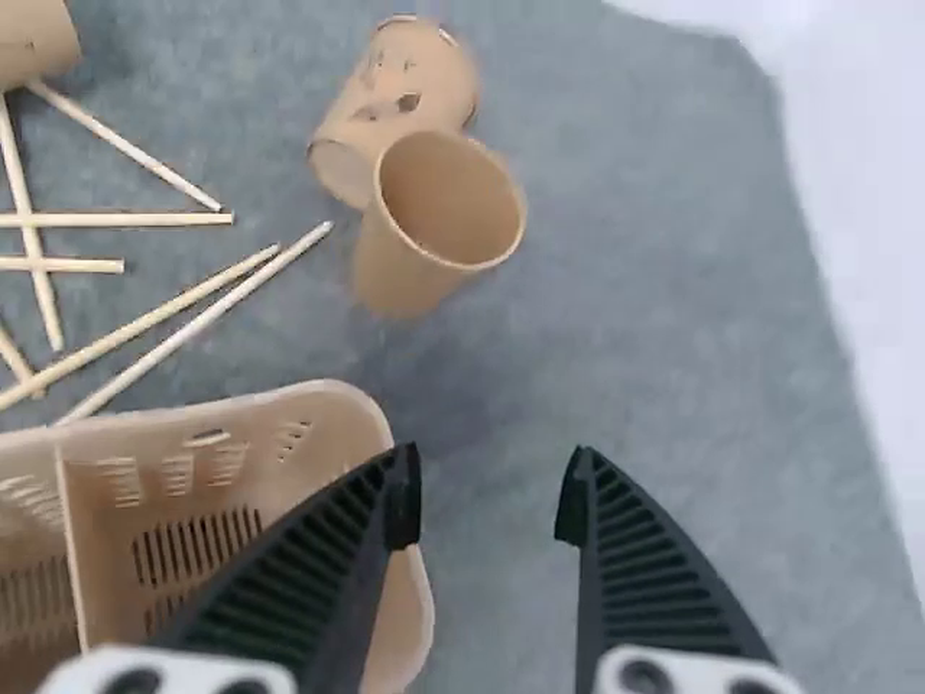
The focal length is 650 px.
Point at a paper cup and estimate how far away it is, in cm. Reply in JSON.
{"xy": [444, 217], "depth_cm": 34.4}
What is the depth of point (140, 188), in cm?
31.8
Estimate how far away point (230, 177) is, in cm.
33.6
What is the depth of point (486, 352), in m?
0.36
